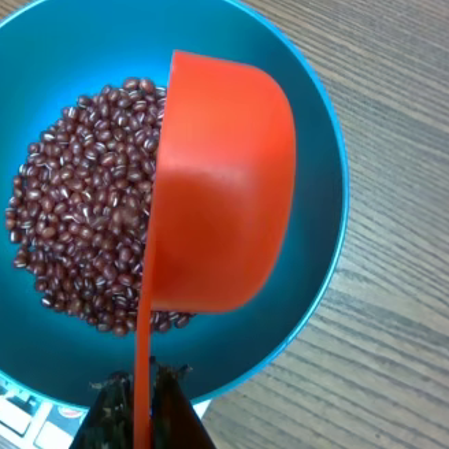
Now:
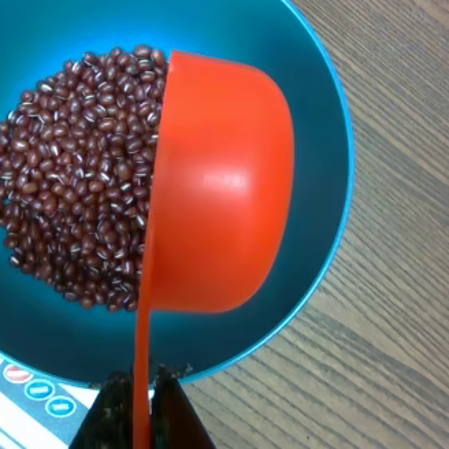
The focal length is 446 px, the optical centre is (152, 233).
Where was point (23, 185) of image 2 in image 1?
[43, 230]
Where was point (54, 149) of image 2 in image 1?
[63, 192]
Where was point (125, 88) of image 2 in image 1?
[119, 121]
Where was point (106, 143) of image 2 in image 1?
[110, 177]
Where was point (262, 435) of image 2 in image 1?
[327, 439]
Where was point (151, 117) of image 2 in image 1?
[147, 143]
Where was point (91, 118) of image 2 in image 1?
[92, 156]
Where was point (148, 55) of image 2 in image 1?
[137, 86]
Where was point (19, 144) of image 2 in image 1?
[33, 193]
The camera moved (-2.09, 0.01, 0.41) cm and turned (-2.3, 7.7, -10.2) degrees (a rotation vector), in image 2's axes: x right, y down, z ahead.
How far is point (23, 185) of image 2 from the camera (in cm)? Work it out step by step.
Match in image 1: (43, 230)
Lens distortion: small
Corrected for the turn = (43, 230) rotated by (2.3, -7.7, 10.2) degrees = (-19, 186)
Disparity in x = -19 − 23 = -42 px
Pixels from centre = -19 − 152 = -171 px
Depth = (focal length × move right − pixels from centre × move ahead) / disparity = (446 × (-2.09) − (-171) × 0.41) / (-42) = (-932.14 − (-70.11)) / (-42) = -862.03 / (-42) = 20.5 cm
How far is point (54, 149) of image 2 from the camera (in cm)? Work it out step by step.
Match in image 1: (63, 192)
Lens distortion: small
Corrected for the turn = (63, 192) rotated by (2.3, -7.7, 10.2) degrees = (9, 151)
Disparity in x = 9 − 54 = -45 px
Pixels from centre = 9 − 152 = -143 px
Depth = (focal length × move right − pixels from centre × move ahead) / disparity = (446 × (-2.09) − (-143) × 0.41) / (-45) = (-932.14 − (-58.63)) / (-45) = -873.51 / (-45) = 19.4 cm
